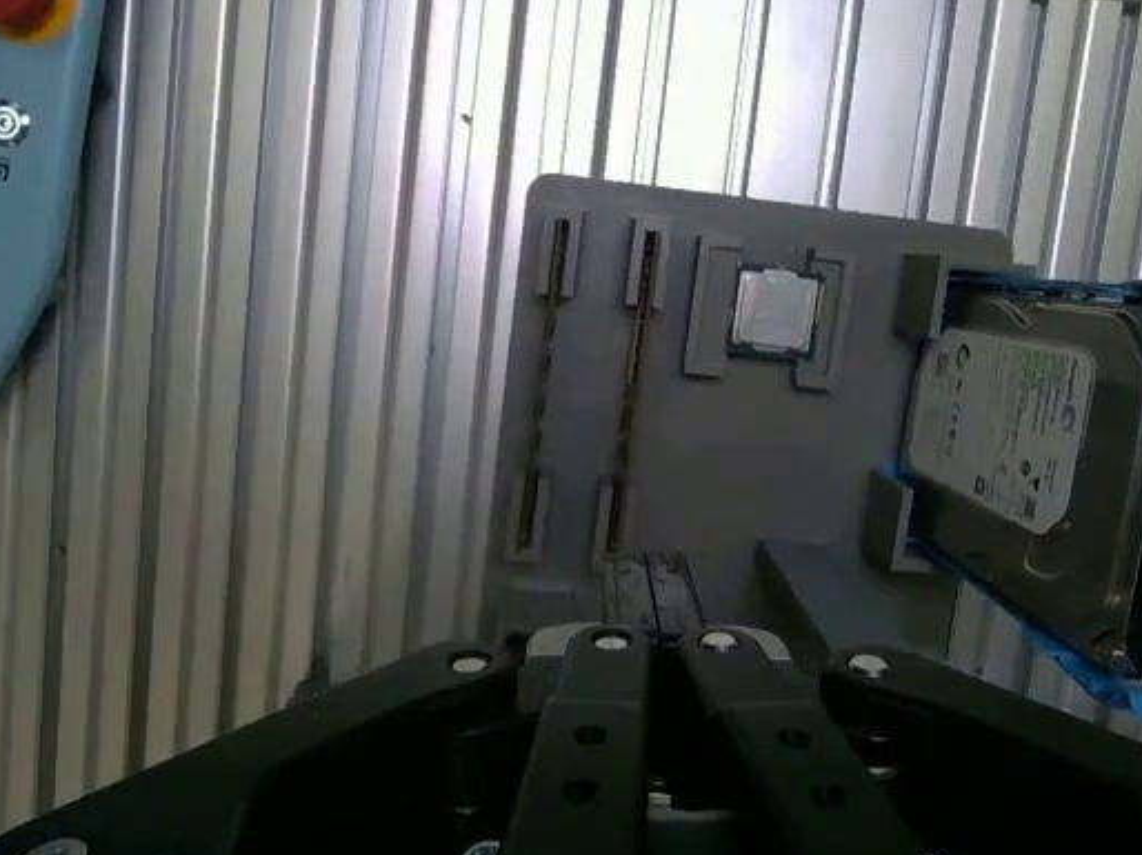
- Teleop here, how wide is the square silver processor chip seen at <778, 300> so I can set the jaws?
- approx. 3.3 centimeters
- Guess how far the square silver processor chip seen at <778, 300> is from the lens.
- approx. 35.8 centimeters
